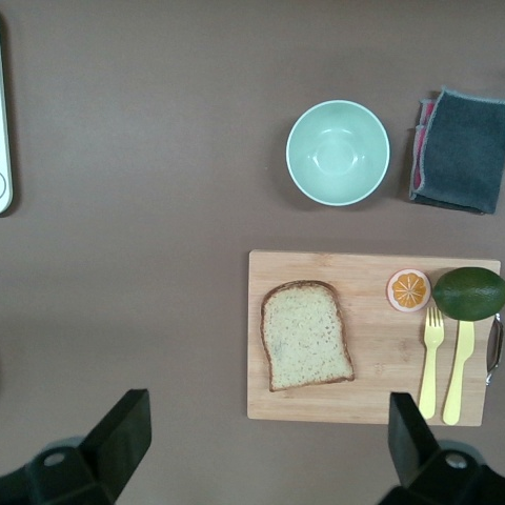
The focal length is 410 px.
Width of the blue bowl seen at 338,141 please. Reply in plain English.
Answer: For the blue bowl seen at 338,141, the width is 4.8 inches.
